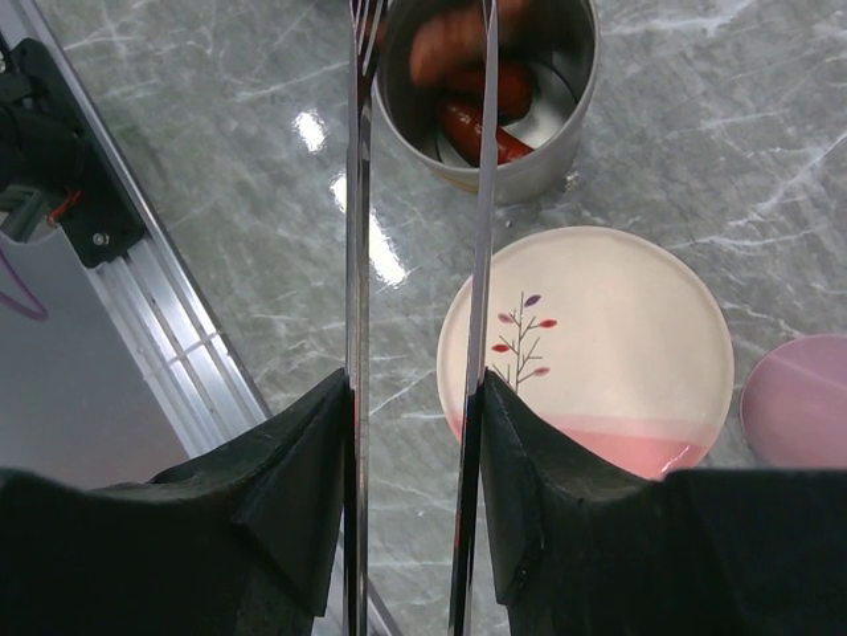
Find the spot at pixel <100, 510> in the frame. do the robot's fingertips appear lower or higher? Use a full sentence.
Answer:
In the frame, the robot's fingertips appear higher than the spot at pixel <100, 510>.
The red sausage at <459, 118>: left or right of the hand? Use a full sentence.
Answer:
With the gripper as reference, the red sausage at <459, 118> sits to the right.
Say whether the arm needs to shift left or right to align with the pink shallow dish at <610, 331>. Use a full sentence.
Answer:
Aligning the TCP with the pink shallow dish at <610, 331> requires a shift to the right.
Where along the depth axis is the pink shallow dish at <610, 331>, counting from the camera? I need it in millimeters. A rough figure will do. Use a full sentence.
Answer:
Seen from the camera, the pink shallow dish at <610, 331> lies at a depth of 377 millimetres.
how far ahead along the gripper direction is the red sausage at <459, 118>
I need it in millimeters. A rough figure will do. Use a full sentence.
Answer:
The gripper's remaining advance to be level with the red sausage at <459, 118> is 244 millimetres.
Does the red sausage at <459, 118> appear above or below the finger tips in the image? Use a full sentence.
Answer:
In the image, the red sausage at <459, 118> is above the finger tips.
